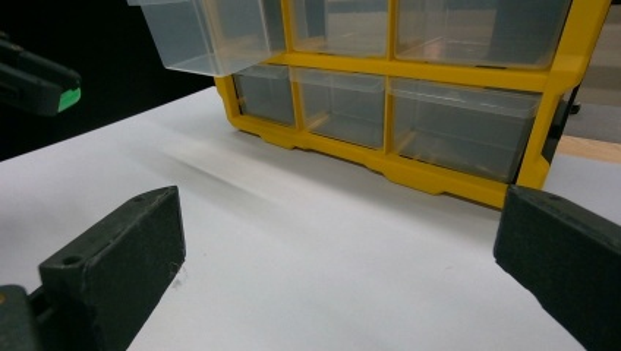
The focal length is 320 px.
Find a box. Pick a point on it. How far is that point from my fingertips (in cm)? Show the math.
Where the fingertips would meet: at (334, 193), depth ≈ 11.2 cm
Box: at (462, 126), depth ≈ 27.3 cm
Forward = object depth − fingertip depth = 27.3 − 11.2 = 16.1 cm
Right of the fingertips ≈ 12.2 cm
Down from the fingertips ≈ -4.9 cm
Straight-line distance = √(forward² + right² + down²) = √(16.1² + 12.2² + (-4.9)²) = 20.8 cm
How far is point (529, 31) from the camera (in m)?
0.21
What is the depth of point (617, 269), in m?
0.06
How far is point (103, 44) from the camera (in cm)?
111.9
